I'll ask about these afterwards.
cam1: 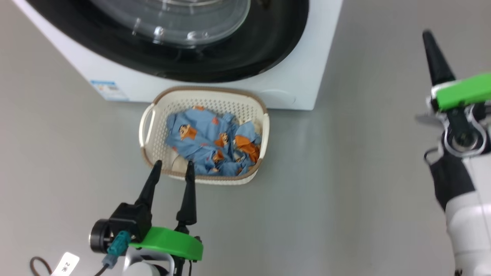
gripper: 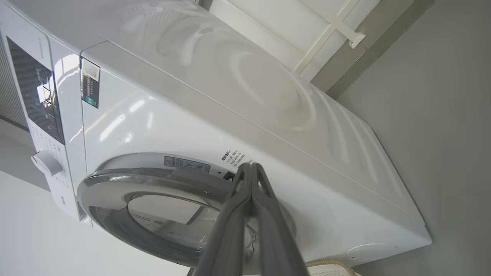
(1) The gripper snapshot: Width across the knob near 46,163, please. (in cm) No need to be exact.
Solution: 5 centimeters.
